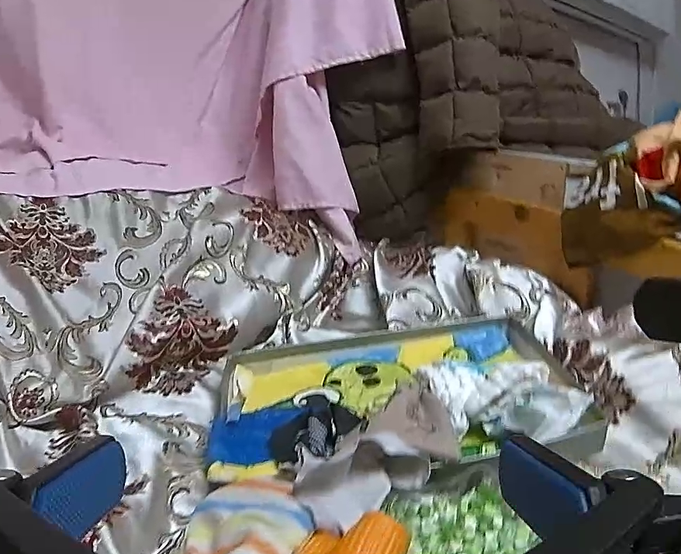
**Checking: how far is the grey sock at [423, 427] from the dark striped sock at [318, 434]?
A. 3.9 cm B. 6.2 cm C. 9.8 cm**
C

**Would you say the green patterned cloth at [461, 531] lies more than 20 cm from where the camera is?
A. No B. Yes**
B

**please estimate depth for the grey sock at [423, 427]
A. 87.7 cm B. 287.7 cm C. 158.9 cm D. 48.5 cm**
D

**Find the depth of the grey tray at [566, 368].
A. 25.9 cm B. 56.5 cm C. 11.9 cm D. 5.5 cm**
B

**Depth-wise, which is further back, the spot at pixel [451, 525] or the pink sheet at [89, 0]?
A. the pink sheet at [89, 0] B. the spot at pixel [451, 525]**
A

**Compare the pastel striped sock at [240, 539] with the spot at pixel [164, 83]: which one is closer to the camera?
A. the spot at pixel [164, 83] B. the pastel striped sock at [240, 539]**
B

**What's the depth of the dark striped sock at [318, 434] in this frame?
A. 26.1 cm B. 36.8 cm C. 51.7 cm D. 72.6 cm**
C

